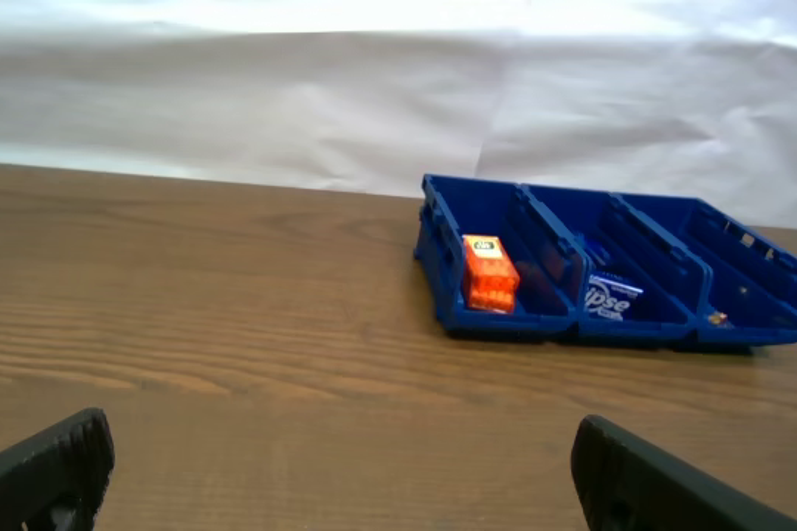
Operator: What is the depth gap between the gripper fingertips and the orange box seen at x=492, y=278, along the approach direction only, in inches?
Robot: 11.5 inches
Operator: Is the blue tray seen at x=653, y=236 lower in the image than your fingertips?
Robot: no
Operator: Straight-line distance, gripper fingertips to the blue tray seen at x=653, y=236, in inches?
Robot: 17.1 inches
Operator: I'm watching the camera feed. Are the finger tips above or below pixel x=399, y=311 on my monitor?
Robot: below
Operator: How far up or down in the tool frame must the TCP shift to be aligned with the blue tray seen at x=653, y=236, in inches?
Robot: down: 3.5 inches
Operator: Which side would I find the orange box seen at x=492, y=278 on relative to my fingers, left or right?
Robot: right
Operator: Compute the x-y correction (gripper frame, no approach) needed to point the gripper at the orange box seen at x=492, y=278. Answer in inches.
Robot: right: 4.5 inches, then down: 4.5 inches
